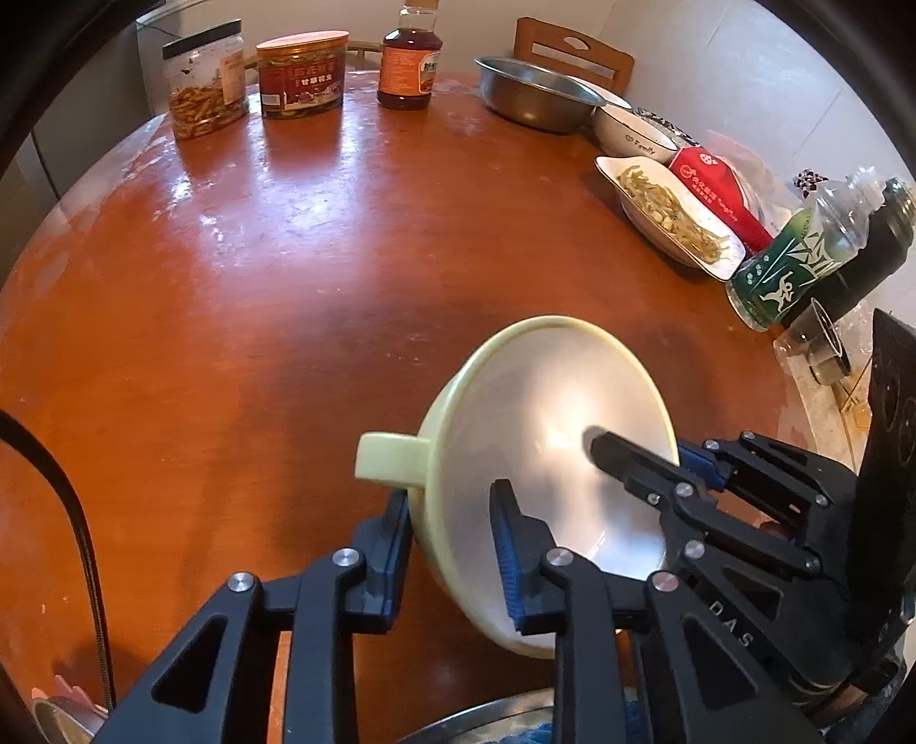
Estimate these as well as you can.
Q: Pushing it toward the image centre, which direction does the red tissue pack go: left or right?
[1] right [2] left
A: 2
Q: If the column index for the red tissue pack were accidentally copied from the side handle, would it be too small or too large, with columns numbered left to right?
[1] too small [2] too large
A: 1
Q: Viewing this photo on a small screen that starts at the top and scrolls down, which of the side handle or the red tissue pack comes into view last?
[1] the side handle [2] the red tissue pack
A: 1
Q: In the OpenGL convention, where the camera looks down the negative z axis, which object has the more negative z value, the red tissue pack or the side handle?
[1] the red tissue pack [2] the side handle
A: 1
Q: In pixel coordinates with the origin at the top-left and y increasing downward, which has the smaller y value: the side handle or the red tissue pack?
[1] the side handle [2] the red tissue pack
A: 2
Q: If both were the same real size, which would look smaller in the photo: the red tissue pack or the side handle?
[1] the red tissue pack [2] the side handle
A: 1
